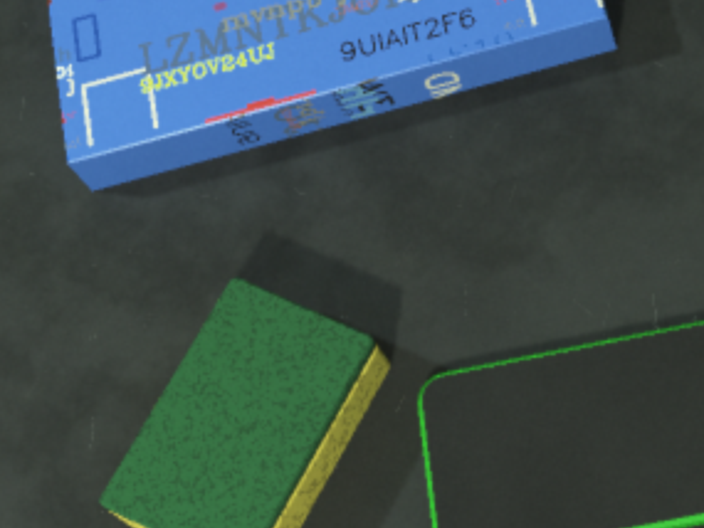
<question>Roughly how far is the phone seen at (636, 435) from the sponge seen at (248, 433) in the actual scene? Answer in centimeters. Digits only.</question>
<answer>14.5</answer>
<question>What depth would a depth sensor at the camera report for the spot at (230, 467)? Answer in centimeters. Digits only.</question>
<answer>73.2</answer>
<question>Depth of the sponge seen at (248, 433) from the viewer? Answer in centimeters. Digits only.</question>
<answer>73.6</answer>
